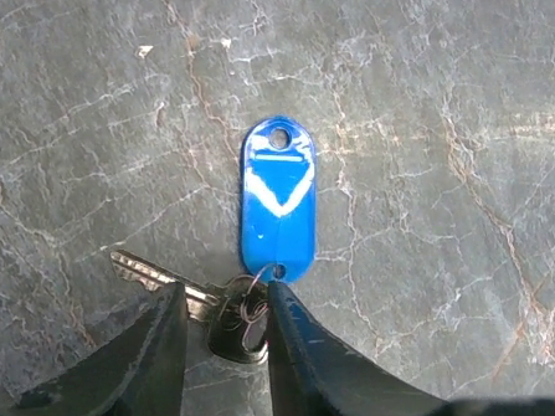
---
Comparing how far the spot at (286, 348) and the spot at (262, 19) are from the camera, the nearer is the spot at (286, 348).
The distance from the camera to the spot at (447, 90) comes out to 17.9cm.
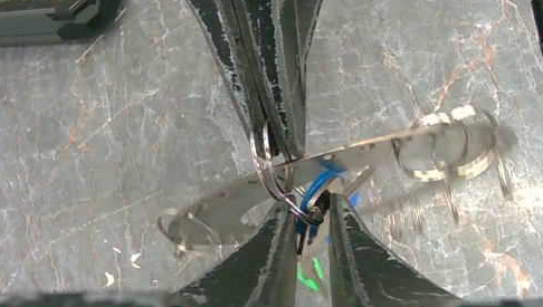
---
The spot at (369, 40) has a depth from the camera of 40.4cm.
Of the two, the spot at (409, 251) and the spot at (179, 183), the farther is the spot at (179, 183).
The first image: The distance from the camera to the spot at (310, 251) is 15.9cm.
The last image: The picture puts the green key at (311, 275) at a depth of 35.2cm.
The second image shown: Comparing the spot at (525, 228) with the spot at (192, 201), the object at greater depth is the spot at (192, 201).
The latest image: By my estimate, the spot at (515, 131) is 34.8cm from the camera.
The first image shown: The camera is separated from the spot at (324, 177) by 16.5cm.
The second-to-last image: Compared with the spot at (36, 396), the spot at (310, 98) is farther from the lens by 9.3cm.
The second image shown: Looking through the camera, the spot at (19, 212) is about 43.1cm away.
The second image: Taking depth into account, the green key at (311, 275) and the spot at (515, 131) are 18.7cm apart.
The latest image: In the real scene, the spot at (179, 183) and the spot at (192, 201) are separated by 2.1cm, point to point.
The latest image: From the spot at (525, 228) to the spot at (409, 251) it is 8.3cm.
